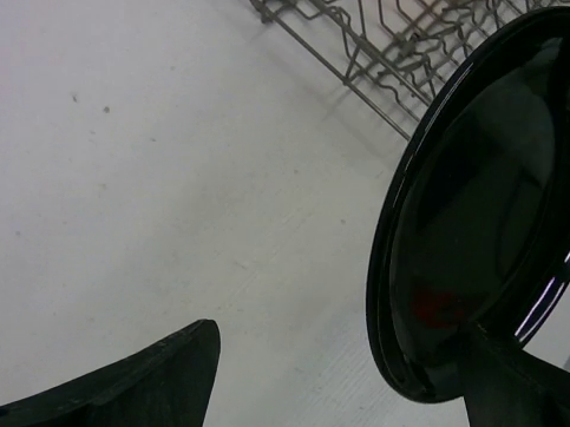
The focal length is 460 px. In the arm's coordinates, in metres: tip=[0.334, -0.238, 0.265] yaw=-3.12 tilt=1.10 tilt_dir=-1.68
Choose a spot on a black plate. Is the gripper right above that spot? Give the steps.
Black plate: pixel (498, 191)
Spot straight below the gripper: (272, 358)
Gap right in the picture ≈ 0.068 m
Gap up in the picture ≈ 0.058 m
Picture right, in the arm's axes = (cos(yaw), sin(yaw)) = (cos(-3.12), sin(-3.12)) = (-1.000, -0.022)
Picture up, in the arm's axes = (-sin(yaw), cos(yaw)) = (0.022, -1.000)
Move = gap right × picture right + gap up × picture up = 0.068 × (-1.000, -0.022) + 0.058 × (0.022, -1.000) = (-0.067, -0.059) m
Goal = tip + move = (0.334, -0.238) + (-0.067, -0.059) = (0.267, -0.297) m
Length of the move = √((-0.067)² + (-0.059)²) = 0.089 m
Lined up (within 0.02 m)? 0.089 ≥ 0.02, so no
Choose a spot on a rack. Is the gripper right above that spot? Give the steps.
Rack: pixel (393, 44)
Spot straight below the gripper: (272, 358)
Gap right in the picture ≈ 0.111 m
Gap up in the picture ≈ 0.321 m
Picture right, in the arm's axes = (cos(yaw), sin(yaw)) = (cos(-3.12), sin(-3.12)) = (-1.000, -0.022)
Picture up, in the arm's axes = (-sin(yaw), cos(yaw)) = (0.022, -1.000)
Move = gap right × picture right + gap up × picture up = 0.111 × (-1.000, -0.022) + 0.321 × (0.022, -1.000) = (-0.104, -0.323) m
Goal = tip + move = (0.334, -0.238) + (-0.104, -0.323) = (0.230, -0.561) m
Length of the move = √((-0.104)² + (-0.323)²) = 0.339 m
Lined up (within 0.02 m)? 0.339 ≥ 0.02, so no
